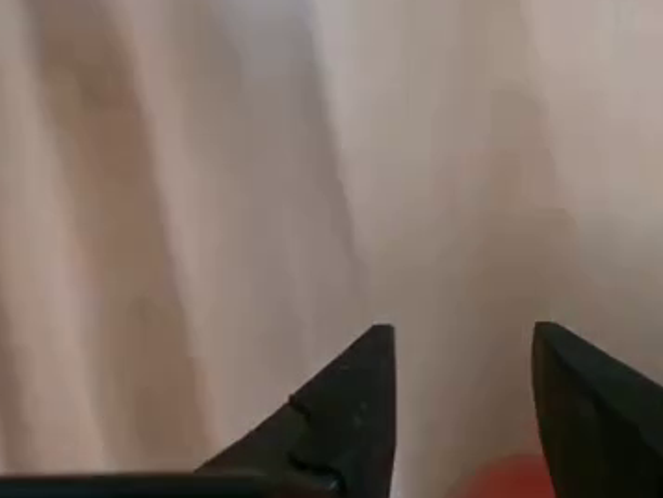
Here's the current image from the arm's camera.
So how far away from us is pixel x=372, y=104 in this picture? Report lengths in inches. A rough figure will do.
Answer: 8 in
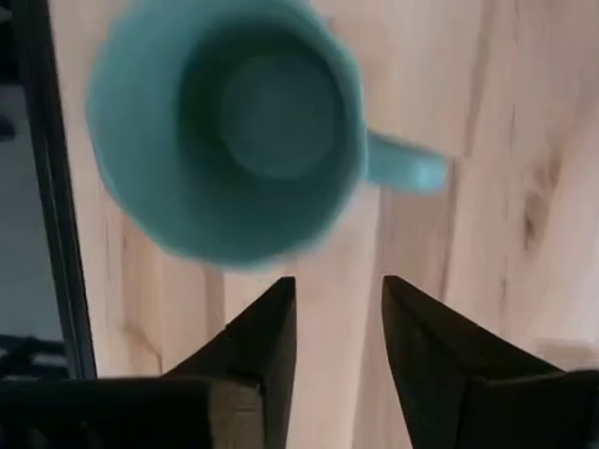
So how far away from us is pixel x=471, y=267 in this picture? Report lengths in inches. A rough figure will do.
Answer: 9 in
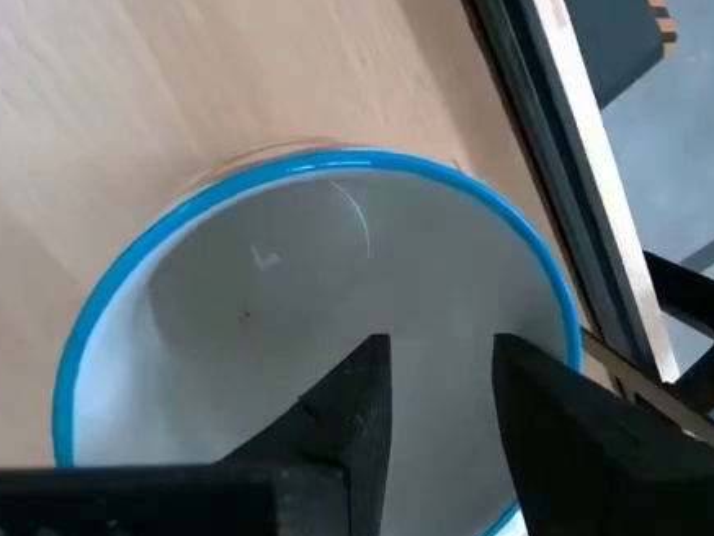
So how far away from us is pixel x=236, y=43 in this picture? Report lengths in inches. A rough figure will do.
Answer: 6 in
